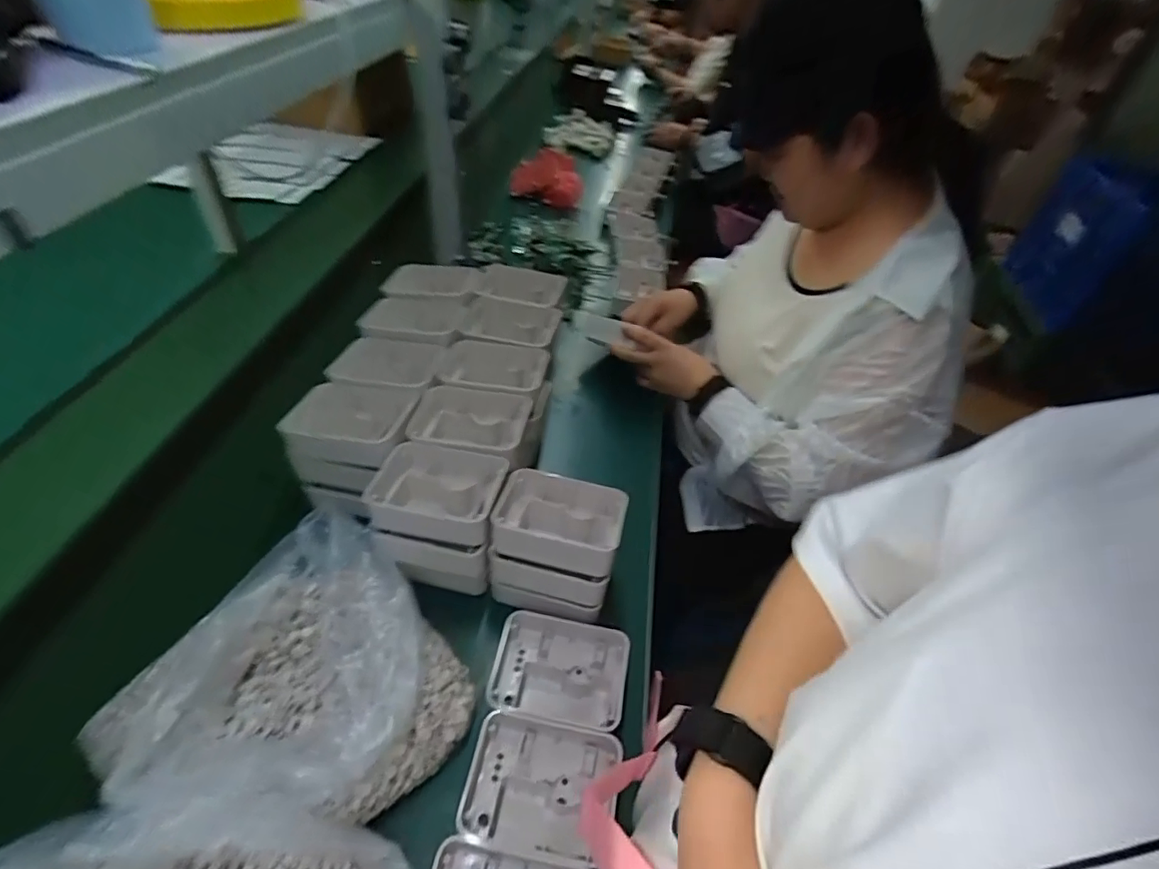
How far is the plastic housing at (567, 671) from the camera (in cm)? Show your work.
Edges: (494, 659), (625, 687)
True size ≈ 13.7 cm
Size in the image = sqrt((625 - 494)^2 + (687 - 659)^2) = 134 px
Focal length ≈ 540 px
Distance = focal length * true size / size in the image = 540 * 13.7 / 134 = 55.2 cm
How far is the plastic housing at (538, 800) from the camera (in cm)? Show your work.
Edges: (483, 721), (621, 759)
True size ≈ 12.8 cm
Size in the image = sqrt((621 - 483)^2 + (759 - 721)^2) = 143 px
Distance = focal length * true size / size in the image = 540 * 12.8 / 143 = 48.3 cm
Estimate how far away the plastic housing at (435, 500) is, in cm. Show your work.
Edges: (369, 483), (492, 508)
True size ≈ 13.6 cm
Size in the image = sqrt((492 - 369)^2 + (508 - 483)^2) = 126 px
Distance = focal length * true size / size in the image = 540 * 13.6 / 126 = 58.3 cm
